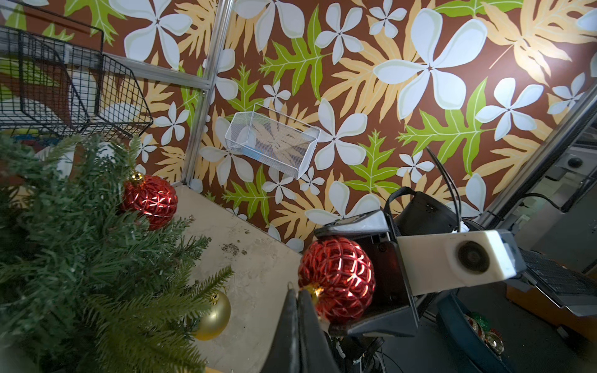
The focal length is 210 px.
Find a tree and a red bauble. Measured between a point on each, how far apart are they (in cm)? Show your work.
Tree: at (102, 308), depth ≈ 18.3 cm
Red bauble: at (336, 267), depth ≈ 13.3 cm
Offset in the image plane ≈ 20.3 cm
Depth offset = 18.3 − 13.3 = 5.0 cm
Distance = √(offset in the image plane² + depth offset²) = √(20.3² + 5.0²) = 20.9 cm
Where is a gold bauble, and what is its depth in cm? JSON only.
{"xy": [214, 321], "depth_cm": 27.6}
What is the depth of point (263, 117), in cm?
75.5
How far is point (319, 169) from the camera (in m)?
0.747
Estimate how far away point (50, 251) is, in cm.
14.1
